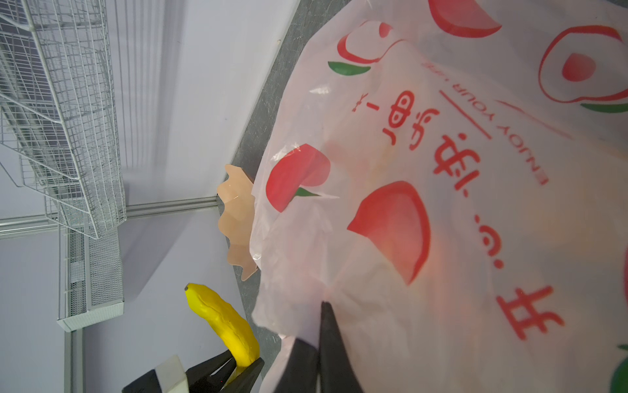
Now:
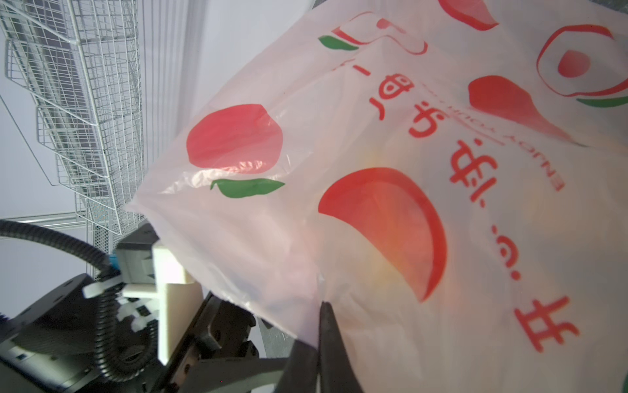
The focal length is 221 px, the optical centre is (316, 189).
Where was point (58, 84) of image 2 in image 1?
[18, 76]
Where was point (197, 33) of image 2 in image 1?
[176, 22]
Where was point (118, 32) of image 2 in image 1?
[82, 18]
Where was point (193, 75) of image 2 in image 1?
[174, 67]
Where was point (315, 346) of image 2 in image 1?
on the gripper
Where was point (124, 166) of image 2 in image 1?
[97, 167]
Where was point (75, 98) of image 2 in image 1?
[38, 91]
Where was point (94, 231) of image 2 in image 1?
[68, 234]
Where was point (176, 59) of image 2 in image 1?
[154, 50]
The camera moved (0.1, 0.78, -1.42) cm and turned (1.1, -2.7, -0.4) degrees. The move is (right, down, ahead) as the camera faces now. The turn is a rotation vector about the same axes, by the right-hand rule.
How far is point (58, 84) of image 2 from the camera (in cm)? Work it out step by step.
Same point in image 1: (18, 76)
Lens distortion: small, but non-square pixels can throw off triangulation
Estimated depth ~ 36.1 cm
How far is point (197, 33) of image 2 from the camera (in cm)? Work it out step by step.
Same point in image 1: (176, 22)
Lens distortion: small, but non-square pixels can throw off triangulation
Estimated depth ~ 40.2 cm
